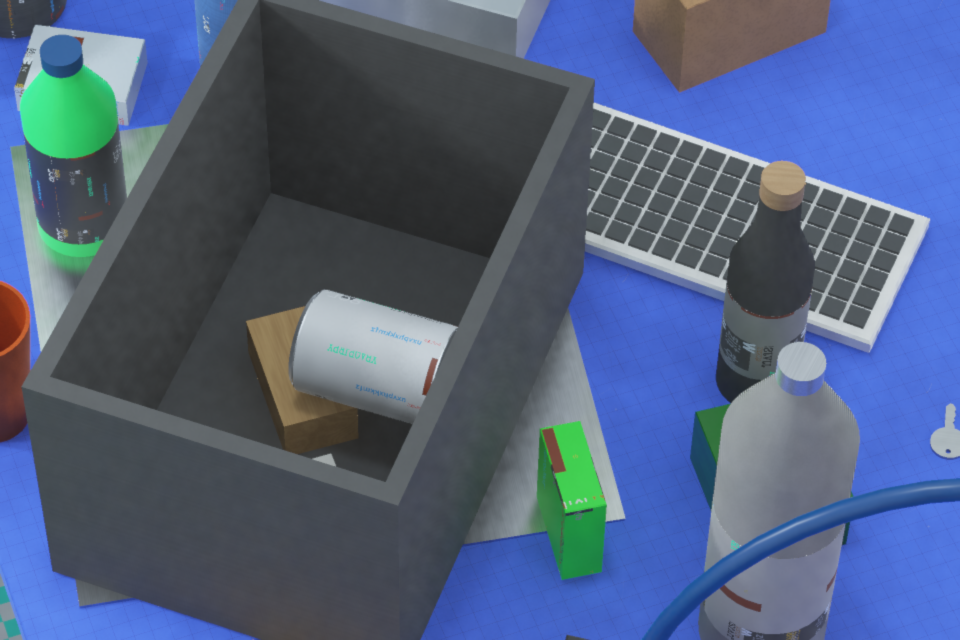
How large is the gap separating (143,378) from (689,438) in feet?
1.293

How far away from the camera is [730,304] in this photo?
7.654ft

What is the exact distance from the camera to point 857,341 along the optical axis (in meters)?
2.430

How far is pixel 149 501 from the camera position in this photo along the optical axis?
219.3 centimetres

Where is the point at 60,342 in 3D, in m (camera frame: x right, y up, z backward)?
(-0.273, -0.015, -2.160)

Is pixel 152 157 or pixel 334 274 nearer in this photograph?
pixel 152 157

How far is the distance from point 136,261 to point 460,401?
248 mm

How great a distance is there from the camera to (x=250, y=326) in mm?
2393

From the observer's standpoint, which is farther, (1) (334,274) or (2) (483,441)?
(1) (334,274)

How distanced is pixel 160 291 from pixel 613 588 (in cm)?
37.8

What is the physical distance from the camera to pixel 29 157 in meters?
2.416

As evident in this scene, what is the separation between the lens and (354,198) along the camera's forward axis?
2485 mm

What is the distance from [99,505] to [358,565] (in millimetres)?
189

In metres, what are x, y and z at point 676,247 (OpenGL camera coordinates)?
(0.146, 0.054, -2.472)

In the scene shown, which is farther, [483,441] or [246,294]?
[246,294]

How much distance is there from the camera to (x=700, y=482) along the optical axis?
236.6 cm

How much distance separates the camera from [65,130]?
2.371 metres
